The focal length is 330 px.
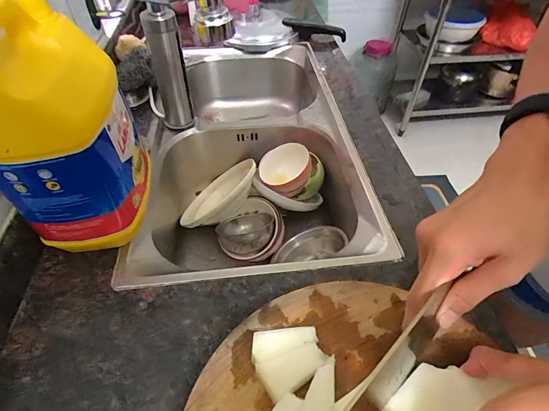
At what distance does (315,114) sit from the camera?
2.357ft

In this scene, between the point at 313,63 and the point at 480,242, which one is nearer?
the point at 480,242

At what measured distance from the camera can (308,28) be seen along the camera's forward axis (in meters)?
0.988

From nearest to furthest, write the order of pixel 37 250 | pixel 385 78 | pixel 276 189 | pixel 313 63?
pixel 37 250 → pixel 276 189 → pixel 313 63 → pixel 385 78

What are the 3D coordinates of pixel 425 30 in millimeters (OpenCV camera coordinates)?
(894, -1035, 1961)

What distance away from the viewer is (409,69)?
202.8 centimetres

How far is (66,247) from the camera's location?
0.436 m

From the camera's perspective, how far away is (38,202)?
0.369 metres

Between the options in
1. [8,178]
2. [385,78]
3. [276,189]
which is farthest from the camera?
[385,78]

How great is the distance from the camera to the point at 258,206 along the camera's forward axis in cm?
68.6

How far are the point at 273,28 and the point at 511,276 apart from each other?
0.922 m

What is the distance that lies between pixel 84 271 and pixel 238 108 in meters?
0.730

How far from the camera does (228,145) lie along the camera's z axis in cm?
73.3

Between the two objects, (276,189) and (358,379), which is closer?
(358,379)

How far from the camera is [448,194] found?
5.503 feet

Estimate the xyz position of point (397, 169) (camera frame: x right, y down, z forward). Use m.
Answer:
(0.218, -0.064, 0.586)

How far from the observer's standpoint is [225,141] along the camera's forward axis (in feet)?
2.375

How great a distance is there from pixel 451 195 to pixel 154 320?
5.430 feet

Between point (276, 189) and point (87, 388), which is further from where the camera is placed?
point (276, 189)

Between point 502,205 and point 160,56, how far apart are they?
0.567 metres

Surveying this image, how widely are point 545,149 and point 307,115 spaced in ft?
1.674

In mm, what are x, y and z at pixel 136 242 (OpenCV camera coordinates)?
(-198, 53, 474)

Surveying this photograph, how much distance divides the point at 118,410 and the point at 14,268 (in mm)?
223
